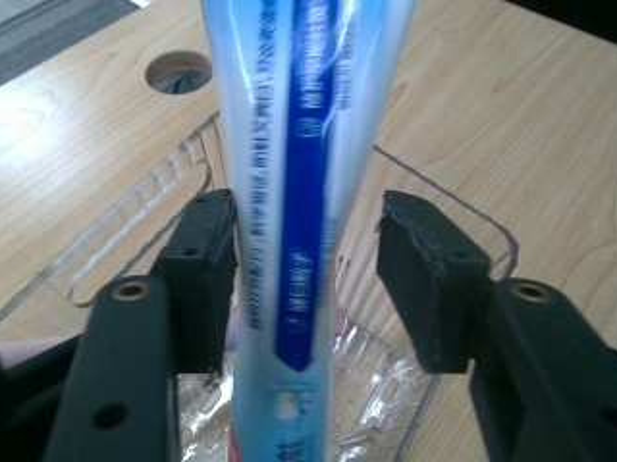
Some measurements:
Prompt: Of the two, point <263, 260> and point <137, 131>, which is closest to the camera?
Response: point <263, 260>

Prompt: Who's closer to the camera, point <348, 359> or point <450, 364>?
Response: point <450, 364>

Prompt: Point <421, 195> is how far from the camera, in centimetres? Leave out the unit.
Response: 24.9

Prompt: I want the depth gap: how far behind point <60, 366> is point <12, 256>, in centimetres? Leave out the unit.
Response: 14.7

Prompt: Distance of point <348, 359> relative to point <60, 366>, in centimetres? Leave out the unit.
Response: 15.1

